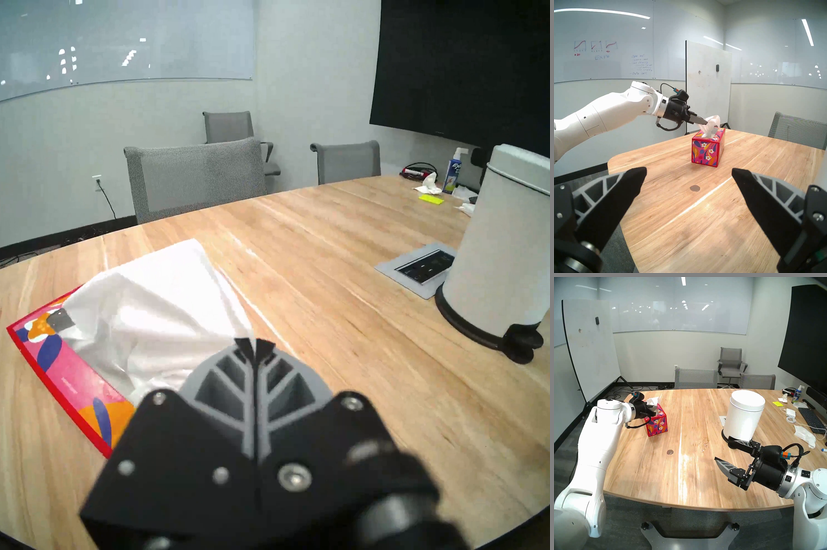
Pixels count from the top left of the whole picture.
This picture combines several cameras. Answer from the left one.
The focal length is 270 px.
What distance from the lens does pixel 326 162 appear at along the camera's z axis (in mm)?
1087

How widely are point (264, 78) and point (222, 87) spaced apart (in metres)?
0.370

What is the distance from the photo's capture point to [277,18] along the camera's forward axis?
176.5cm

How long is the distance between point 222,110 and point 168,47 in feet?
2.192

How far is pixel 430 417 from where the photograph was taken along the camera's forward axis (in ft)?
0.943

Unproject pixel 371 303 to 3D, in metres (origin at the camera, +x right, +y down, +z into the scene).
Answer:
(0.163, 0.048, 0.453)

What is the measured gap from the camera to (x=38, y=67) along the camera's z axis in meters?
1.329

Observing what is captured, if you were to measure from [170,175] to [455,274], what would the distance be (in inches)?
30.42

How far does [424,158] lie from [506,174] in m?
1.197

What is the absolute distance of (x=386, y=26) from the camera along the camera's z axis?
1.072m

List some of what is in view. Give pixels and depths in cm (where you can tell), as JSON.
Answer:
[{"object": "box", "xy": [67, 377], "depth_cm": 17.0}, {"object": "tissue", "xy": [164, 307]}]

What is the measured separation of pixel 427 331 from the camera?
0.403 metres

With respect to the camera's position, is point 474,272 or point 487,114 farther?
point 487,114

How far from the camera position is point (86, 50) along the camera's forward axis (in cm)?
145.9

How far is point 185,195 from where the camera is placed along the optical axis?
825 mm

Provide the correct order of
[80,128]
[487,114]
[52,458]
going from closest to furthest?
[52,458] < [487,114] < [80,128]

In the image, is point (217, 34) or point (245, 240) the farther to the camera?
point (217, 34)

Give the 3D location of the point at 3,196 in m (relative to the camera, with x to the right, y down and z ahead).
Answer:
(-2.052, -0.597, 1.596)
